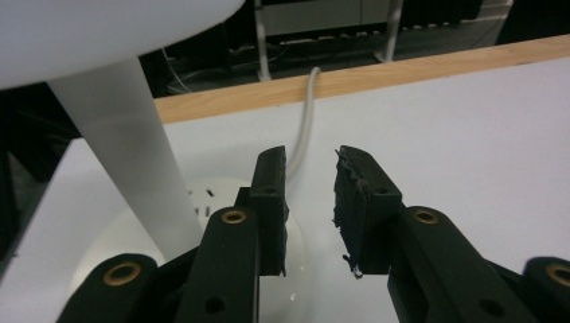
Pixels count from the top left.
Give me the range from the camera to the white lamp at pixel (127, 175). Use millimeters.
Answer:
98 millimeters
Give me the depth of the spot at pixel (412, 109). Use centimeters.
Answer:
29.1 centimeters
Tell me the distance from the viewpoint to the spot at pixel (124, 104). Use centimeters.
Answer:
8.3 centimeters
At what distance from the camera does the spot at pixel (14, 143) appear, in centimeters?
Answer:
98.6 centimeters
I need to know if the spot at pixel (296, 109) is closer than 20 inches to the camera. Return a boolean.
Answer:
True
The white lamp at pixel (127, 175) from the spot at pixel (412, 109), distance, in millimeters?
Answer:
270 millimeters
